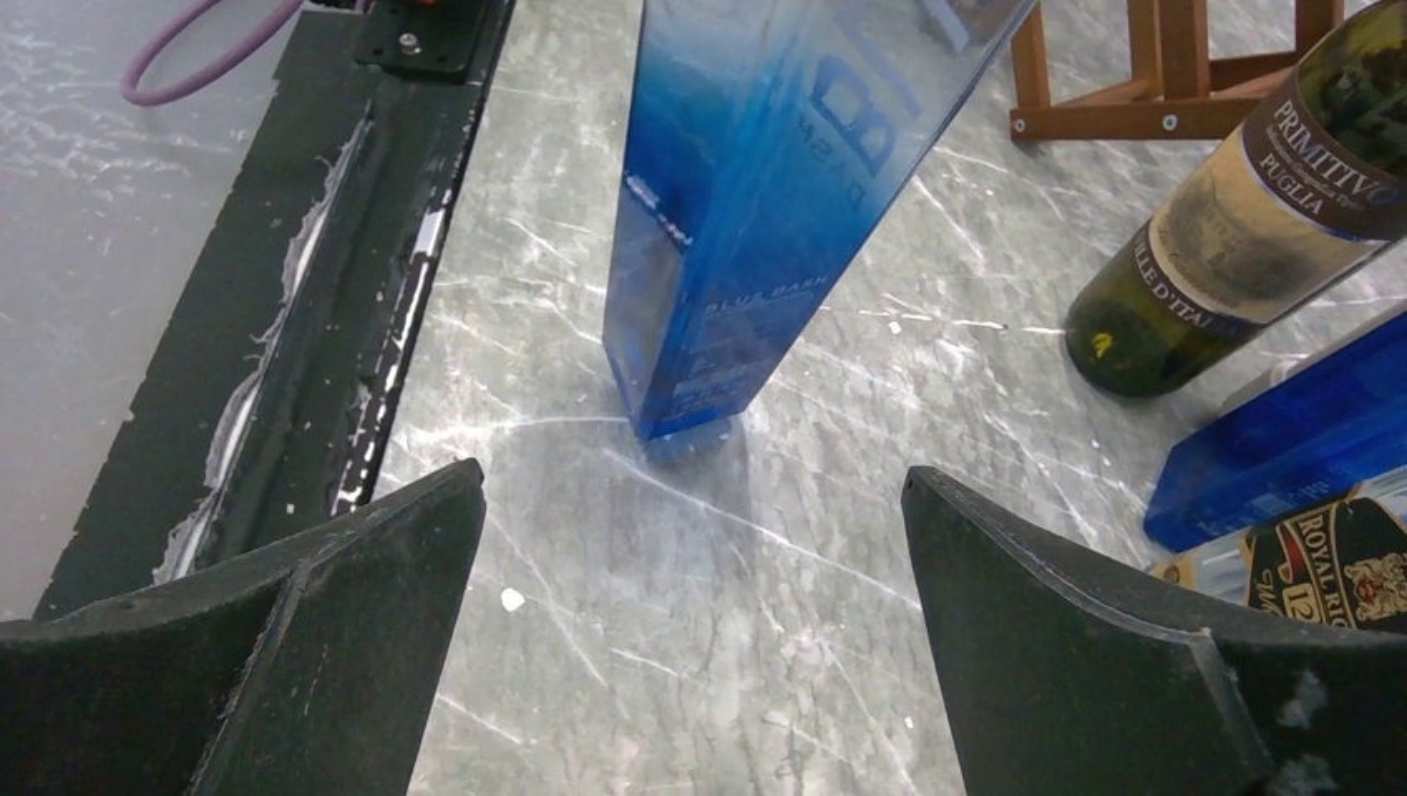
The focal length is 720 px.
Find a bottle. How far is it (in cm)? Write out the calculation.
Pixel: (1281, 214)
Opposite edges: (1211, 156), (1338, 279)
Size in the image = sqrt((1338 - 1211)^2 + (279 - 156)^2) = 177 px
Actual size: about 6.9 cm
Depth = focal length * actual size / size in the image = 720 * 6.9 / 177 = 28.1 cm
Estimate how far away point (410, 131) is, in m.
0.43
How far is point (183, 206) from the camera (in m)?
0.39
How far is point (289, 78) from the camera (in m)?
0.44
